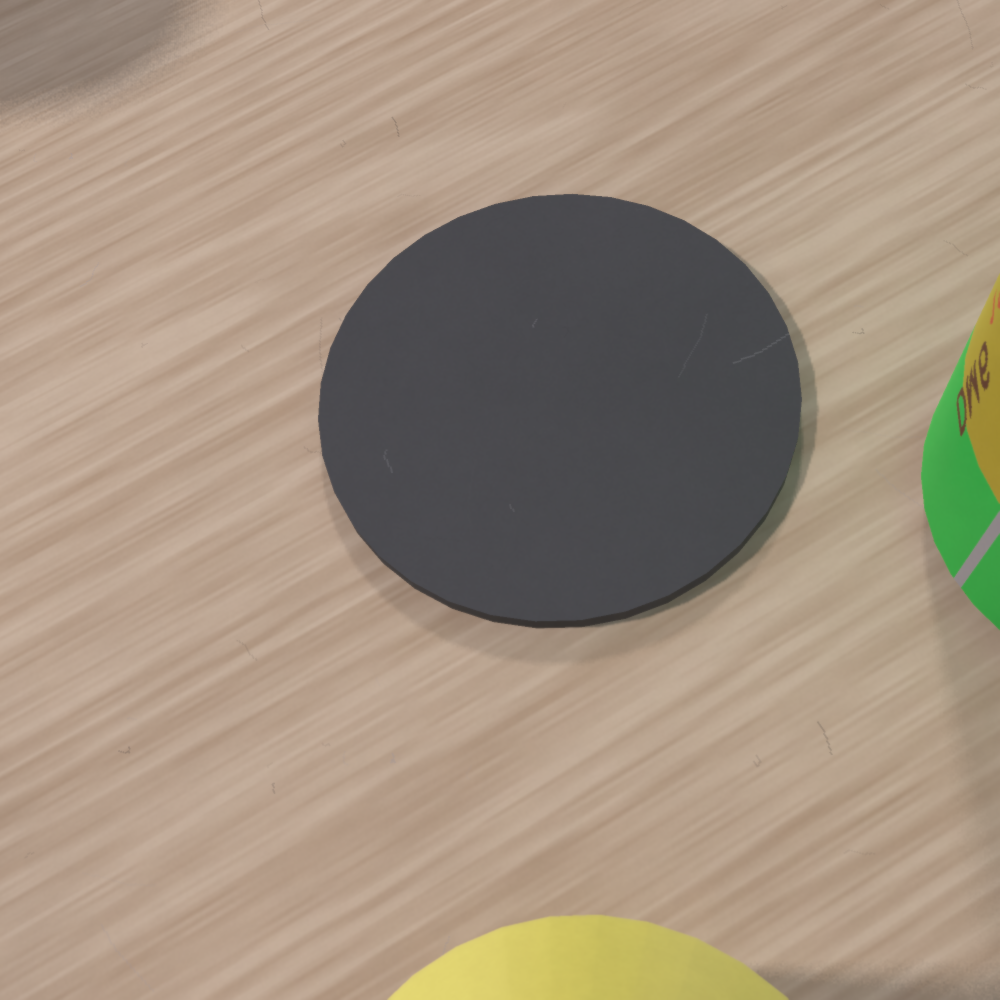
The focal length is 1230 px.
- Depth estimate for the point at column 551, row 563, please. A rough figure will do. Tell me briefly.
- The depth is 21 cm.
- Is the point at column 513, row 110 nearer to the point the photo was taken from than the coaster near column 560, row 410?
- No
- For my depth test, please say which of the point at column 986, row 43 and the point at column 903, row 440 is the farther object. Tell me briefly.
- I think the point at column 986, row 43.
